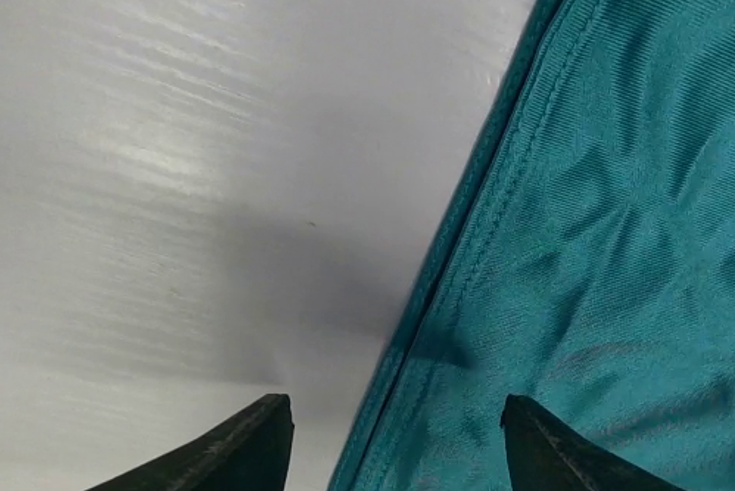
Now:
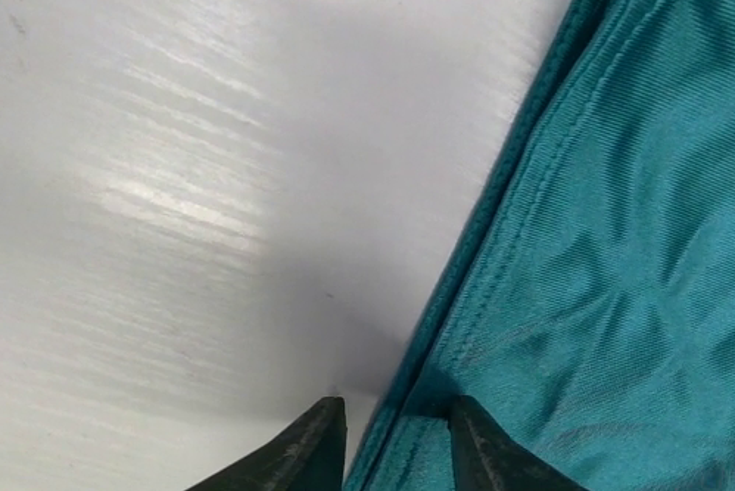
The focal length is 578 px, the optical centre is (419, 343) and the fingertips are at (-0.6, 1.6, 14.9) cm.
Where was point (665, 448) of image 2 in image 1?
[674, 367]
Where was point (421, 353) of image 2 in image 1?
[436, 273]
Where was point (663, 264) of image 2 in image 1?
[672, 177]
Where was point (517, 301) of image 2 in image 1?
[529, 217]
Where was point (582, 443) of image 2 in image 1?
[593, 363]
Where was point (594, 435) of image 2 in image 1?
[605, 355]
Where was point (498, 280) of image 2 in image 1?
[510, 196]
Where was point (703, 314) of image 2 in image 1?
[712, 228]
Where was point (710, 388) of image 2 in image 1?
[719, 304]
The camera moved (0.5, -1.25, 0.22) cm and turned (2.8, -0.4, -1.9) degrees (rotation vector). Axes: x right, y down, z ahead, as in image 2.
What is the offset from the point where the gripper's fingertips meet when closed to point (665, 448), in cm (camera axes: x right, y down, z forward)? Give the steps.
Match in image 1: (674, 367)
Lens distortion: small
With the camera's turn undone = (674, 367) rotated by (-2.8, 0.4, 1.9) degrees = (678, 404)
Shift in y = 404 - 448 = -44 px
Pixels from centre = 404 - 343 = 61 px
Depth = (focal length * move down - pixels from centre * move ahead) / shift = (578 * (-1.25) - 61 * 0.22) / (-44) = (-722.5 - 13.42) / (-44) = -735.92 / (-44) = 16.7 cm
Right of the camera = (x - centre x) * depth / focal length = (665 - 419) * 16.7 / 578 = 7.1 cm
Down from the camera = (y - centre y) * depth / focal length = (448 - 343) * 16.7 / 578 = 3.0 cm
Offset = (right, down, depth) - fingertips = (7.1, 3.0, 16.7) - (-0.6, 1.6, 14.9) = (7.7, 1.4, 1.8) cm
Would closing now pinch that exact spot? no
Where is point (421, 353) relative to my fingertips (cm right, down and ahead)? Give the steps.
Match in image 1: (436, 273)
Lens distortion: small
With the camera's turn undone = (436, 273) rotated by (-2.8, 0.4, 1.9) degrees = (442, 302)
Shift in y = 302 - 353 = -51 px
Pixels from centre = 302 - 343 = -41 px
Depth = (focal length * move down - pixels from centre * move ahead) / shift = (578 * (-1.25) - (-41) * 0.22) / (-51) = (-722.5 - (-9.02)) / (-51) = -713.48 / (-51) = 14.0 cm
Right of the camera = (x - centre x) * depth / focal length = (421 - 419) * 14.0 / 578 = 0.0 cm
Down from the camera = (y - centre y) * depth / focal length = (353 - 343) * 14.0 / 578 = 0.2 cm
Offset = (right, down, depth) - fingertips = (0.0, 0.2, 14.0) - (-0.6, 1.6, 14.9) = (0.6, -1.4, -0.9) cm
Would closing now pinch that exact spot? maybe
